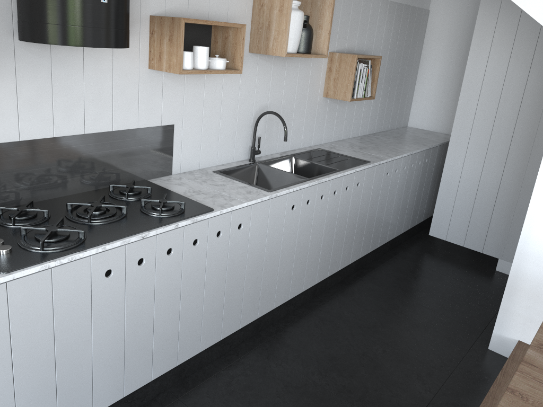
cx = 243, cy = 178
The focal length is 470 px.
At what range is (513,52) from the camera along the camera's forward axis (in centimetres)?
356

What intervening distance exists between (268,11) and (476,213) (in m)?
2.50

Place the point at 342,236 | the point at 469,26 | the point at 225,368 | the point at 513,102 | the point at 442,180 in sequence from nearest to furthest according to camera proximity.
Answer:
the point at 225,368, the point at 342,236, the point at 513,102, the point at 442,180, the point at 469,26

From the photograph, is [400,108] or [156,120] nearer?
[156,120]

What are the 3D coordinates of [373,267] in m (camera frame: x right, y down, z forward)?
(1.04, 0.72, 3.77)

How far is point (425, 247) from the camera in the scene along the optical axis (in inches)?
166

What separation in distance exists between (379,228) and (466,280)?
78 cm

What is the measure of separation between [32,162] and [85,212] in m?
0.32

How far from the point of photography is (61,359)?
70.2 inches

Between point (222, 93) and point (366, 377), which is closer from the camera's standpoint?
point (366, 377)

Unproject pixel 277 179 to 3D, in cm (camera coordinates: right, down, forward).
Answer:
(21, 1, 299)

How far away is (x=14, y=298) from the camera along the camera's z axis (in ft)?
5.16

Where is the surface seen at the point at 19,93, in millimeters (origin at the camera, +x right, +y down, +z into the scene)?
(-945, -358, 1964)

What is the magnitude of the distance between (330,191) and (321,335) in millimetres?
886

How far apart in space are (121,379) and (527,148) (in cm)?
331

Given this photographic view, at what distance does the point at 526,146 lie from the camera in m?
3.60

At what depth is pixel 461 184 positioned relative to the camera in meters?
3.97

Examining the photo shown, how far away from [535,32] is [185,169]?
9.06ft

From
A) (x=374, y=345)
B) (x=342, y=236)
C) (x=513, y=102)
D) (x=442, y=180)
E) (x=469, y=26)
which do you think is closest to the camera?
(x=374, y=345)

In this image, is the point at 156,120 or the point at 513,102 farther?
the point at 513,102

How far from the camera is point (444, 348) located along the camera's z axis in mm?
2823

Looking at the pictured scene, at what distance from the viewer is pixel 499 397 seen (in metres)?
2.26

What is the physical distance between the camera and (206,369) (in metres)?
2.48
